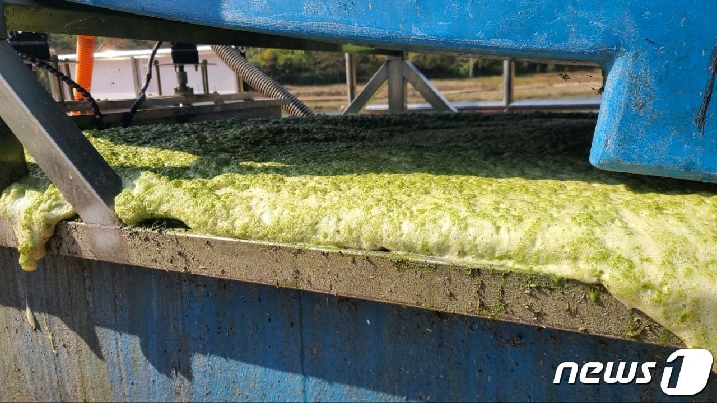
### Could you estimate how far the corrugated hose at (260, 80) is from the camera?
362 cm

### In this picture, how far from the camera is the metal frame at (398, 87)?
339 cm

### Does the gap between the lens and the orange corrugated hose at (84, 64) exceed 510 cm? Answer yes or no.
no

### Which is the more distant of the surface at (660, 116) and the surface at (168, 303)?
the surface at (168, 303)

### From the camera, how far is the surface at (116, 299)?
191 cm

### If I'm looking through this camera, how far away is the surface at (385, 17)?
166 cm

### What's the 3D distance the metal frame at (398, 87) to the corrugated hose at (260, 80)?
68 cm

